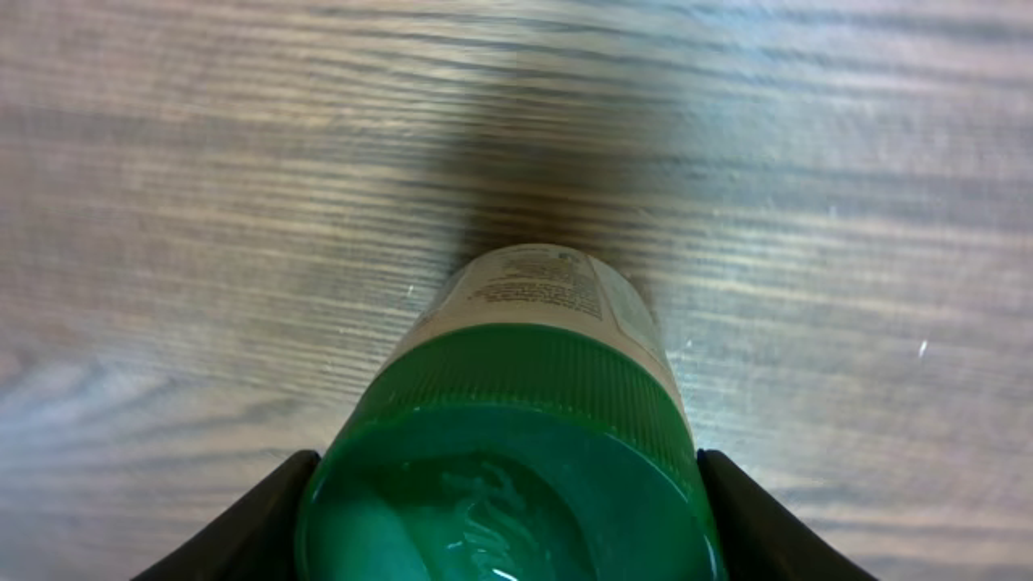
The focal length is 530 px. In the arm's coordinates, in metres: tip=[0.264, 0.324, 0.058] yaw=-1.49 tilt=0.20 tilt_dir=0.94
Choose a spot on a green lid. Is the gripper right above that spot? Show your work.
Green lid: at (507, 470)
Going straight down, the gripper lands at: (510, 480)
Gap right in the picture ~ 0.002 m
Gap up in the picture ~ 0.018 m
Picture right, in the arm's axes = (cos(yaw), sin(yaw)) = (cos(-1.49), sin(-1.49)) = (0.081, -0.997)
Picture up, in the arm's axes = (-sin(yaw), cos(yaw)) = (0.997, 0.081)
Move = gap right * picture right + gap up * picture up = 0.002 * (0.081, -0.997) + 0.018 * (0.997, 0.081) = (0.018, -0.001) m
Goal = tip + move = (0.264, 0.324) + (0.018, -0.001) = (0.282, 0.323) m
Distance to move = sqrt(0.018**2 + (-0.001)**2) = 0.018 m
Lined up (within 0.02 m)? 0.018 < 0.02, so yes
